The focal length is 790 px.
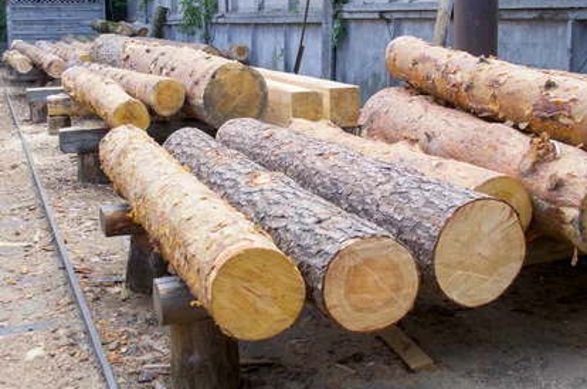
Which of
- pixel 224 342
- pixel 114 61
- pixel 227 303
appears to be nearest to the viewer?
pixel 227 303

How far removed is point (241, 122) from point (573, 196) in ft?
9.44

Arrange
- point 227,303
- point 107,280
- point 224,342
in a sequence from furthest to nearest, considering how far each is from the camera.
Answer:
1. point 107,280
2. point 224,342
3. point 227,303

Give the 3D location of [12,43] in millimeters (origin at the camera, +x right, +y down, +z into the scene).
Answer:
(-7926, -4257, 22450)

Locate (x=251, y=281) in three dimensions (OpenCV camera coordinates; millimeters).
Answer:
(-175, 365, 3347)

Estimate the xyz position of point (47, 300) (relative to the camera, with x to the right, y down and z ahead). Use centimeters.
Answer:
(-175, 75, 574)

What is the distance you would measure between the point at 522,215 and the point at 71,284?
3.35m

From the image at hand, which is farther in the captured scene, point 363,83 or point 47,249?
point 363,83

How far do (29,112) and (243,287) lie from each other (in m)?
12.9

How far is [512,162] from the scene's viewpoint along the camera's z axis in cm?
455

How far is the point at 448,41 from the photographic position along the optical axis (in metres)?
8.66

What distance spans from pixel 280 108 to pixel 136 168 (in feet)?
8.18

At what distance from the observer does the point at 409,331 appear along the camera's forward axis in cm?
492

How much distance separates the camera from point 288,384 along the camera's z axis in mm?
4311

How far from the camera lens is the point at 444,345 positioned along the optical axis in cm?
472

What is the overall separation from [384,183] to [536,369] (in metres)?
1.33

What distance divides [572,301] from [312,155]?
6.54 feet

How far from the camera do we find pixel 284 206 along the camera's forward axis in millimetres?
4025

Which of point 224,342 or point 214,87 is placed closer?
point 224,342

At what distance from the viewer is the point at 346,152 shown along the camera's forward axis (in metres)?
4.86

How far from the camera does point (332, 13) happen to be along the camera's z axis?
11999mm

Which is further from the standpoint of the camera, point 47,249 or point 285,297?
point 47,249

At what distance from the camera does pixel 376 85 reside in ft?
36.6
